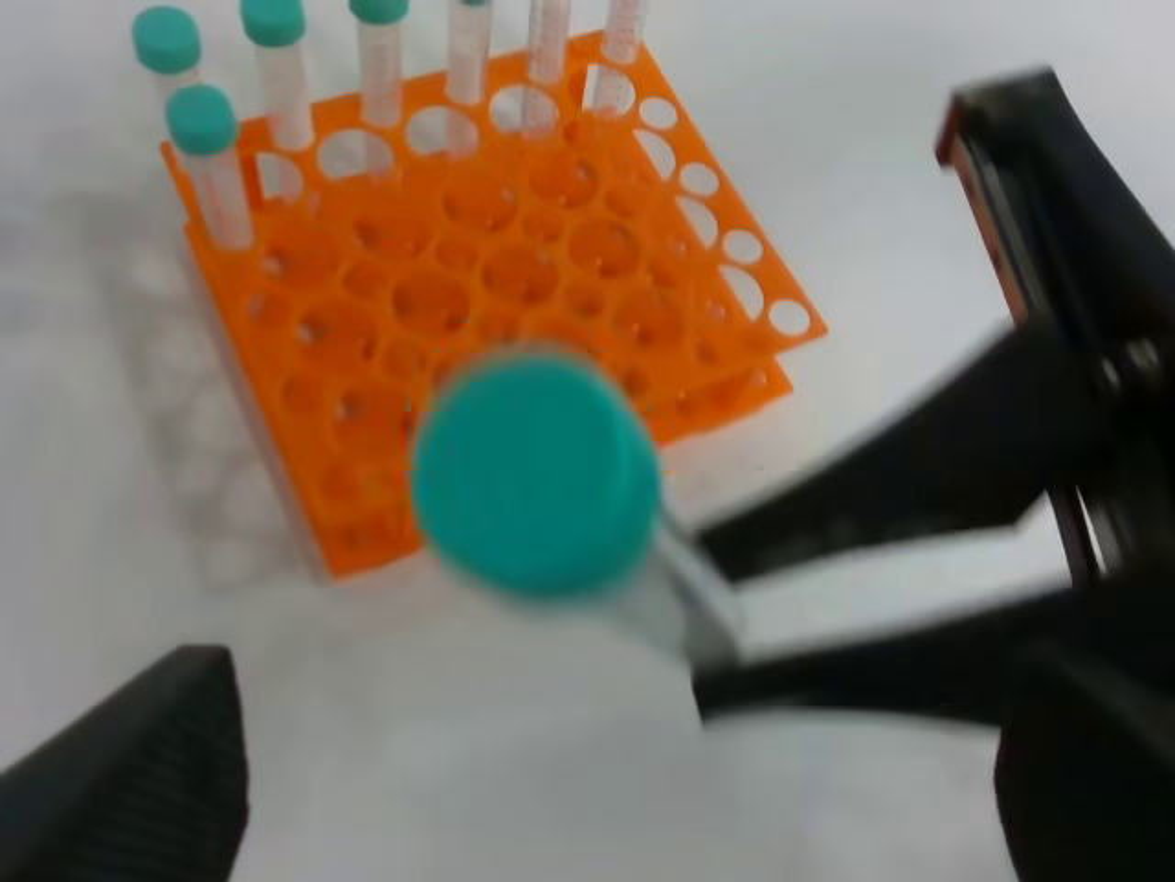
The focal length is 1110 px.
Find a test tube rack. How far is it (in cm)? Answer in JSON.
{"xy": [601, 239], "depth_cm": 44.2}
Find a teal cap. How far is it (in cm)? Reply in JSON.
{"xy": [166, 35], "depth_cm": 34.8}
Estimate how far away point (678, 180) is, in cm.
46.8
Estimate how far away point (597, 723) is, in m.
0.40
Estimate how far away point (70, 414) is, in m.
0.41
